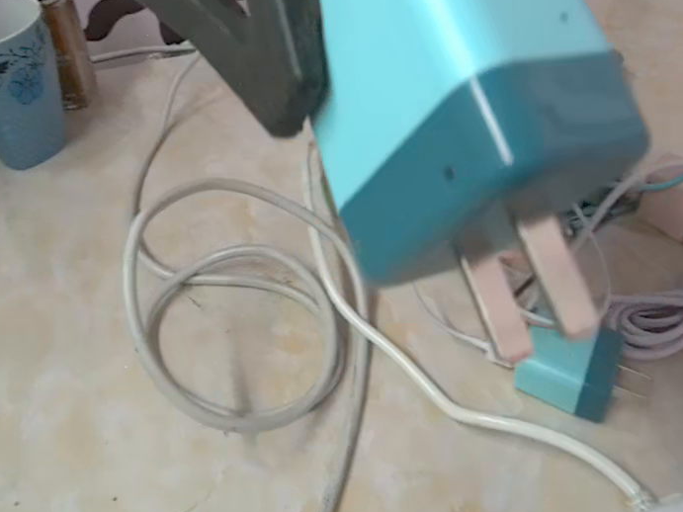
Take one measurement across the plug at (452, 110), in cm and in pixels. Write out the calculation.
Real size ≈ 4.3 cm
Opposite edges: (320, 156), (616, 55)
Size in the image = sqrt((616 - 320)^2 + (156 - 55)^2) = 313 px
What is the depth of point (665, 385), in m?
0.34
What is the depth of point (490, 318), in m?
0.09
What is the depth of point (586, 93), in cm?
8.0
